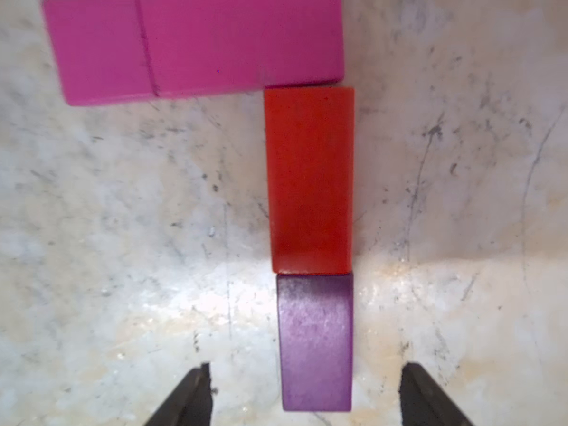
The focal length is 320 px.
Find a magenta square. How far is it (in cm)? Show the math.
Position in the image: (91, 20)
Endpoints: (54, 55), (144, 40)
Size in the image = sqrt((144 - 54)^2 + (55 - 40)^2) = 91 px
Physical size ≈ 3.0 cm
Distance = focal length * physical size / size in the image = 320 * 3.0 / 91 = 10.5 cm
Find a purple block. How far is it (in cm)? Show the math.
Position in the image: (313, 297)
Endpoints: (279, 342), (352, 342)
Size in the image = 352 - 279 = 73 px
Physical size ≈ 2.9 cm
Distance = focal length * physical size / size in the image = 320 * 2.9 / 73 = 12.7 cm
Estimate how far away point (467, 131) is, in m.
0.118
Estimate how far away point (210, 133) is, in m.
0.121
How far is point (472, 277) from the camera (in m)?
0.132
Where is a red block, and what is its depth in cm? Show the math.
Position in the image: (309, 115)
Endpoints: (268, 180), (352, 180)
Size in the image = 352 - 268 = 84 px
Physical size ≈ 2.9 cm
Distance = focal length * physical size / size in the image = 320 * 2.9 / 84 = 11.0 cm
